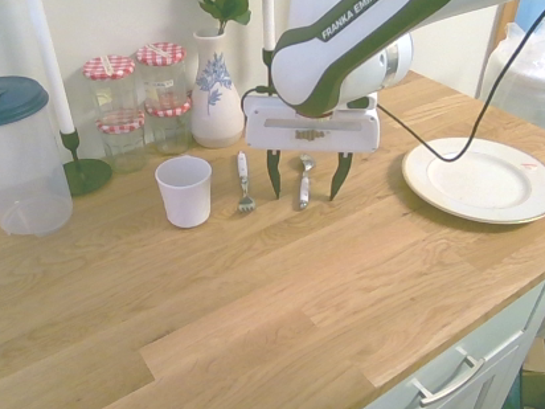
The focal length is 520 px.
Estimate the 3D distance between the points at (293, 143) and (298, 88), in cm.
21.5
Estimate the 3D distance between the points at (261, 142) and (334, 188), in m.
0.14
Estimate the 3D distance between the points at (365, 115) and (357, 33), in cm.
24.6
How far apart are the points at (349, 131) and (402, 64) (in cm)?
16.4
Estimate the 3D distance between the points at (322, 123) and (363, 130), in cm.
6.0
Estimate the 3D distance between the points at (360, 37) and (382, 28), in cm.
2.7
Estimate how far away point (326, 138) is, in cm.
76.6
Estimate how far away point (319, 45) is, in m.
0.53
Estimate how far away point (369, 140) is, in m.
0.76
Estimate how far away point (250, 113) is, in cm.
75.0
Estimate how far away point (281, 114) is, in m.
0.75
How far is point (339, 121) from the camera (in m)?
0.75
